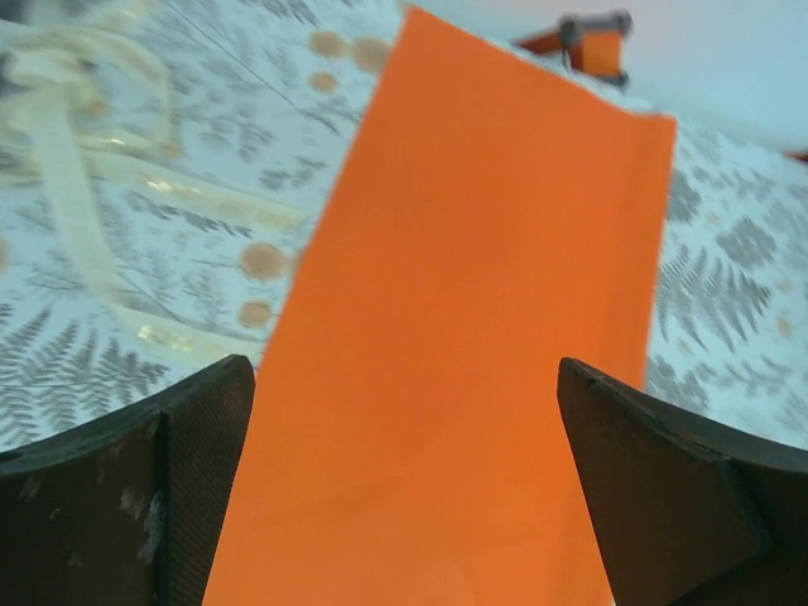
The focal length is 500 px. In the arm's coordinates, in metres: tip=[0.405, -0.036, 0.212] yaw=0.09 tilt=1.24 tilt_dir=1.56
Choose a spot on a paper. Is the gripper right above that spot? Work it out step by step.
Paper: at (480, 317)
Where the gripper would land: (324, 432)
Gap right in the image ≈ 0.114 m
Gap up in the image ≈ 0.089 m
Image right, in the arm's axes = (cos(yaw), sin(yaw)) = (cos(0.09), sin(0.09)) = (0.996, 0.090)
Image up, in the arm's axes = (-sin(yaw), cos(yaw)) = (-0.090, 0.996)
Move = gap right * image right + gap up * image up = 0.114 * (0.996, 0.090) + 0.089 * (-0.090, 0.996) = (0.106, 0.099) m
New position = tip + move = (0.405, -0.036) + (0.106, 0.099) = (0.511, 0.063) m
Distance to move = sqrt(0.106^2 + 0.099^2) = 0.145 m
Lined up (within 0.02 m)? 0.145 >= 0.02, so no
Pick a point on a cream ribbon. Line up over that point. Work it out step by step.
Cream ribbon: at (76, 190)
Where the gripper would land: (324, 432)
Gap right in the image ≈ -0.177 m
Gap up in the image ≈ 0.153 m
Image right, in the arm's axes = (cos(yaw), sin(yaw)) = (cos(0.09), sin(0.09)) = (0.996, 0.090)
Image up, in the arm's axes = (-sin(yaw), cos(yaw)) = (-0.090, 0.996)
Move = gap right * image right + gap up * image up = -0.177 * (0.996, 0.090) + 0.153 * (-0.090, 0.996) = (-0.190, 0.136) m
New position = tip + move = (0.405, -0.036) + (-0.190, 0.136) = (0.215, 0.100) m
Distance to move = sqrt((-0.190)^2 + 0.136^2) = 0.234 m
Already lined up (within 0.02 m)? 0.234 >= 0.02, so no
